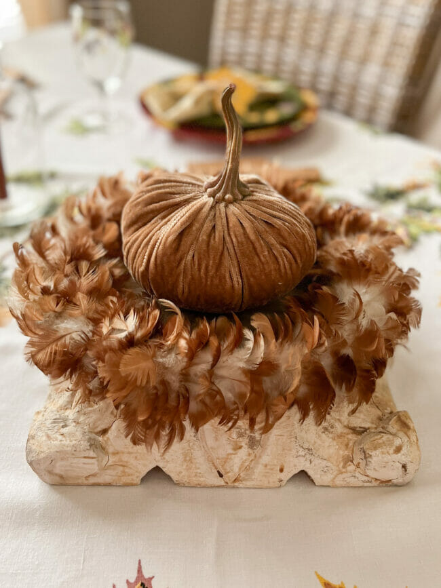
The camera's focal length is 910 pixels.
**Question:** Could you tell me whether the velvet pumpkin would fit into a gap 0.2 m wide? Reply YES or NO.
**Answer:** YES

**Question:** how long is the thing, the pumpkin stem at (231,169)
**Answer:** Looks like 0.090 m.

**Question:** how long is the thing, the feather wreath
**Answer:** Looks like 0.303 m.

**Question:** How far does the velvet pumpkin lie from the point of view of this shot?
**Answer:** The velvet pumpkin sits about 0.680 m away.

